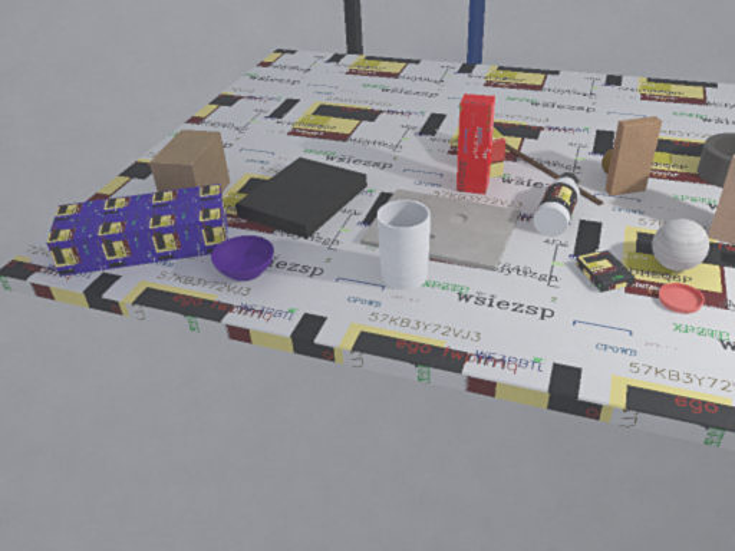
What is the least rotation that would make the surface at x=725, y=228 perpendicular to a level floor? 0 degrees
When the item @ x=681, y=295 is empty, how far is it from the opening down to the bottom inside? 7 mm
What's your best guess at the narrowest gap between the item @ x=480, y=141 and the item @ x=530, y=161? 96 mm
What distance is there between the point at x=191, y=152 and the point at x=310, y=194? 188 mm
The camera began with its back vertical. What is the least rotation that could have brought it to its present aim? 38 degrees
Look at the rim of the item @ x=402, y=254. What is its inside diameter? 62 mm
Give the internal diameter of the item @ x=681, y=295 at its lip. 48 mm
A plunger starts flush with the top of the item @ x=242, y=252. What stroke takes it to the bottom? 24 mm
